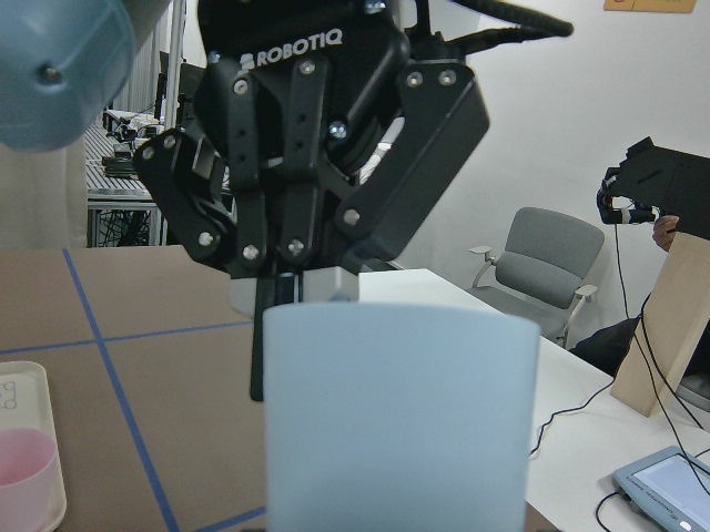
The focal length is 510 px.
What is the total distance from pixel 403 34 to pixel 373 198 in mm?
60

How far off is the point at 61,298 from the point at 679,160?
1206mm

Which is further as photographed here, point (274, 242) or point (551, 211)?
point (551, 211)

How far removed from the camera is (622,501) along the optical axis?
838 mm

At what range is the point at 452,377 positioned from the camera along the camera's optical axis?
0.108m

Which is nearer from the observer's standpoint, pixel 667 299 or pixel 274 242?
pixel 274 242

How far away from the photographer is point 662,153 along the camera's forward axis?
106.1cm

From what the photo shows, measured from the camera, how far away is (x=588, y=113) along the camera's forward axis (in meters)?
2.469

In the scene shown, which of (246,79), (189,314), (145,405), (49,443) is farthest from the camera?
(189,314)

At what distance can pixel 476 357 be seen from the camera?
0.110 metres

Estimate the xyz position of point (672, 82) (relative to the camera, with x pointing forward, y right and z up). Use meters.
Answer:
(2.156, 1.335, 0.768)

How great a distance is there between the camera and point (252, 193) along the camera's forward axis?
0.177m

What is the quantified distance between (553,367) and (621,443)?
272mm

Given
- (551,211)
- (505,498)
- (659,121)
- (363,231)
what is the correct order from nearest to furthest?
(505,498), (363,231), (659,121), (551,211)

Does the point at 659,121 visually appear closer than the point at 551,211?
Yes

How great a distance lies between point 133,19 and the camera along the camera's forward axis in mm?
185

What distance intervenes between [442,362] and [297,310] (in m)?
0.035

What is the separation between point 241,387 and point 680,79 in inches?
89.05

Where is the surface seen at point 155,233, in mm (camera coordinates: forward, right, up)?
(1847, -722, 112)

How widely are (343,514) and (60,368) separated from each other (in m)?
0.738

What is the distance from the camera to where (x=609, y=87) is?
238.2cm

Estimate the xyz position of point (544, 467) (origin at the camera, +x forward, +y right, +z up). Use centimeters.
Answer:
(88.7, 32.5, -35.2)

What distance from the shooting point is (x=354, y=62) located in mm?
173
